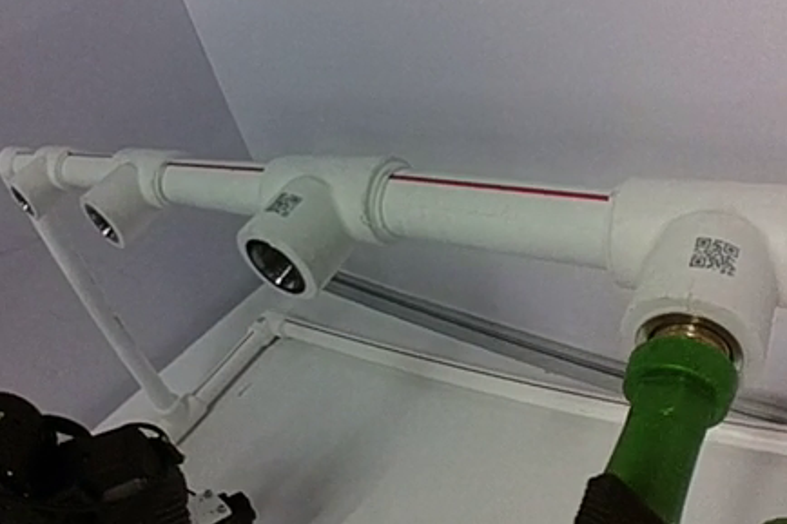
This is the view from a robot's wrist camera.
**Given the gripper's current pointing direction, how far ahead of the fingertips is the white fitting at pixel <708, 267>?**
Roughly 5 cm.

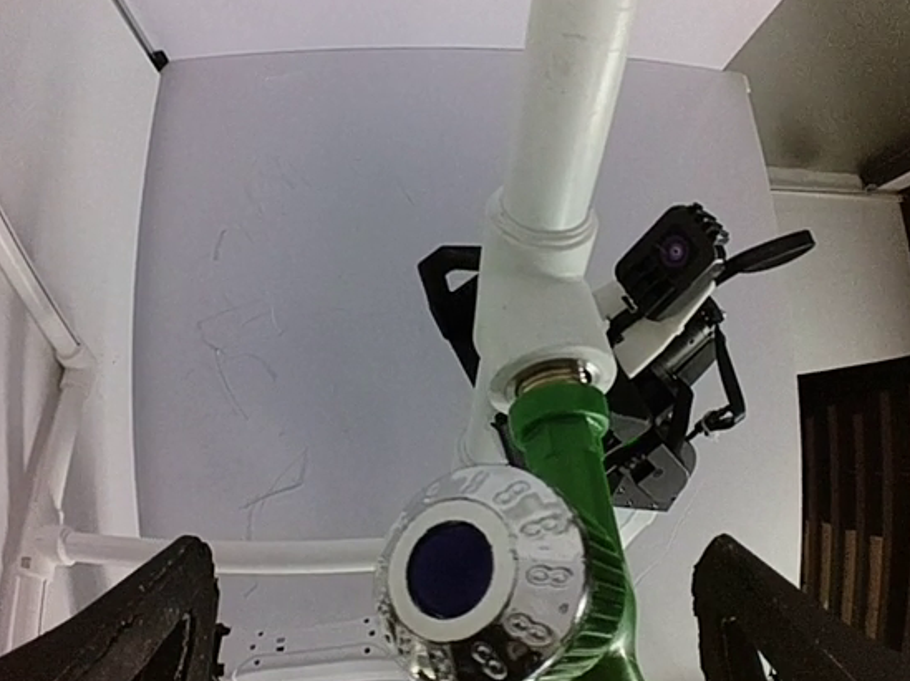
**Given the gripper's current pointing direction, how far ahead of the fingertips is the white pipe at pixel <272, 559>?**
Roughly 18 cm.

